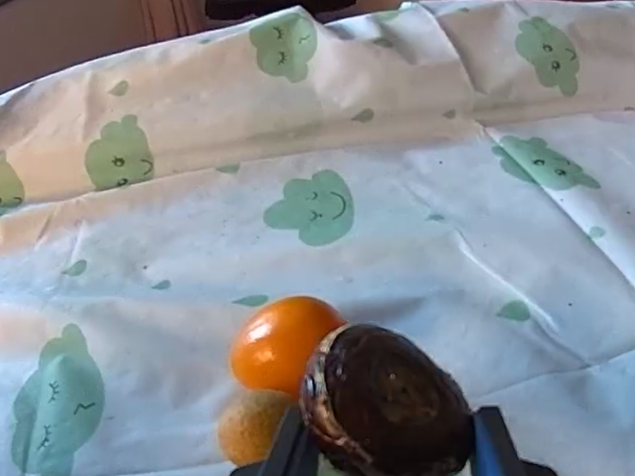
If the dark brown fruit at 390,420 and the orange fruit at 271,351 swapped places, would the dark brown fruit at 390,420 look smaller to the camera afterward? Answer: yes
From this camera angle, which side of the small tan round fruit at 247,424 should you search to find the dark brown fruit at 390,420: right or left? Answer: right
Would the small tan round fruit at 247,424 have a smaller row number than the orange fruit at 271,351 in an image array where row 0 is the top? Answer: no
